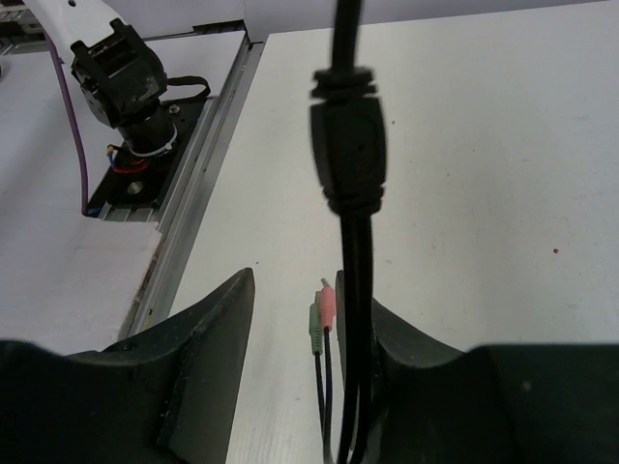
- From this vantage point, how far off is the spot at pixel (x=256, y=223)? Give it in cm. No need to be exact.
- 41 centimetres
- What's the camera's distance to the spot at pixel (x=103, y=56)? Give it in cm. No need to be exact.
- 38 centimetres
- How far is the spot at pixel (x=216, y=272) away from the spot at pixel (x=456, y=17)? Give it in cm. No need to be exact.
- 54 centimetres
- How much further from the camera does the spot at pixel (x=456, y=17) appear to be than the spot at pixel (x=246, y=281)? Give it in cm. No need to be exact.
- 45 centimetres
- I'm trying to figure out how much farther back the spot at pixel (x=164, y=274) is than the spot at pixel (x=200, y=385). Any idea? Give it in cm. No need to be exact.
- 32 centimetres
- camera to the spot at pixel (x=216, y=272) distance pls
Give it in cm. No need to be exact.
- 38 centimetres
